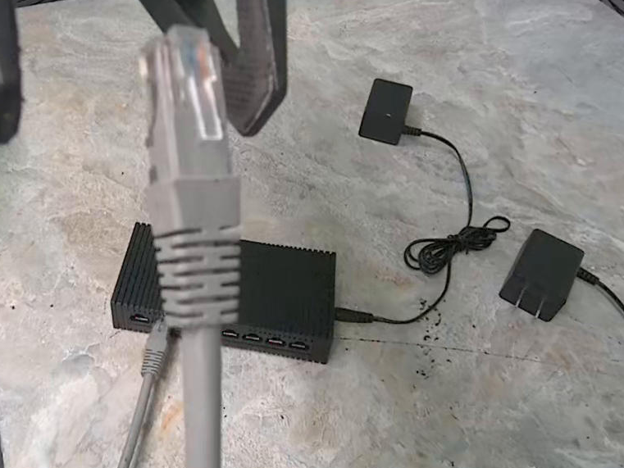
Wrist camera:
<question>The point at x=535, y=387 closer than 600 millimetres to the lens? Answer yes or no.</question>
<answer>yes</answer>
<question>I need to know: is the point at x=366, y=451 nearer the camera than the point at x=411, y=208 is? Answer yes or no.</question>
<answer>yes</answer>
<question>Along the viewing direction, how far away is the point at x=510, y=461? Give it in millimeters. Leave out the unit.</question>
<answer>343</answer>
<question>At what distance from the camera does the point at x=126, y=287 appear? Give it in millimeters. Leave out the unit.</question>
<answer>338</answer>
<question>Find the distance between the point at x=6, y=366 and the camera. Give it in millimeters. Leave out the unit.</question>
<answer>315</answer>
<question>So how far away from us is the point at x=457, y=419 in this picture? Give it in millimeters. Leave out the unit.</question>
<answer>353</answer>
